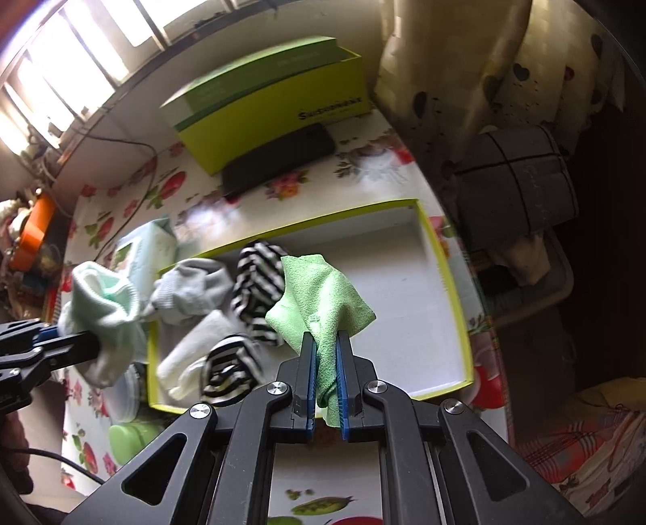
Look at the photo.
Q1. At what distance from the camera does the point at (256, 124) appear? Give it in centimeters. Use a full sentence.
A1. The camera is separated from the point at (256, 124) by 29.3 centimeters.

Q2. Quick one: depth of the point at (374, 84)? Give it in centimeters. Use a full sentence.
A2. From the viewpoint of this photo, the point at (374, 84) is 33.0 centimeters away.

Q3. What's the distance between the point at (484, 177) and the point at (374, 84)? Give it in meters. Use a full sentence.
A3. The point at (484, 177) and the point at (374, 84) sit about 0.272 meters from each other.

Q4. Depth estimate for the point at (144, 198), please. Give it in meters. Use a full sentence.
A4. From where the picture was taken, the point at (144, 198) is about 0.396 meters away.

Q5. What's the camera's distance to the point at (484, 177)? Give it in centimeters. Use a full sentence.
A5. The point at (484, 177) lies at roughly 38.5 centimeters from the camera.

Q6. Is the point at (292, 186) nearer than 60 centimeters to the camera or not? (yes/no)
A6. Yes

